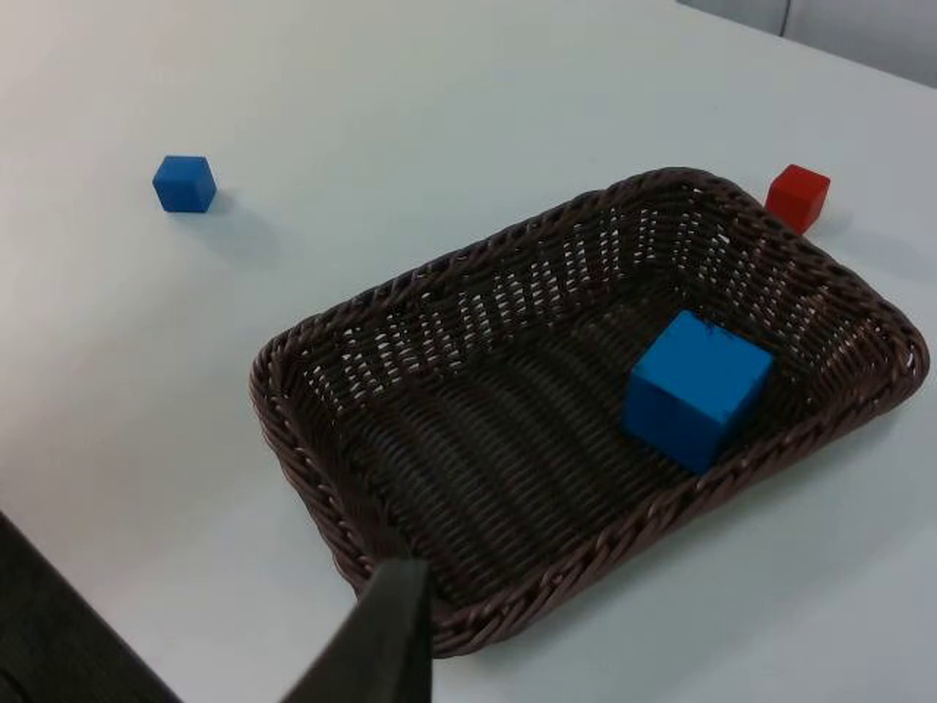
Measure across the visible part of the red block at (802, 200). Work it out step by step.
Real size ≈ 3.7 cm
Edges: (769, 188), (822, 208)
Size in pixels = √((822 - 769)² + (208 - 188)²) = 57 px
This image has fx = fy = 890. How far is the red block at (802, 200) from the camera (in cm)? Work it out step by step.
Distance from the camera = focal length · real size / size in pixels = 890 · 3.7 / 57 = 57.8 cm
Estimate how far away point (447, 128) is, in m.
0.683
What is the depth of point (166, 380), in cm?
52.8
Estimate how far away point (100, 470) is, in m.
0.487
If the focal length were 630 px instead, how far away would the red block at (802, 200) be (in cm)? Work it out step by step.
Distance from the camera = focal length · real size / size in pixels = 630 · 3.7 / 57 = 40.9 cm
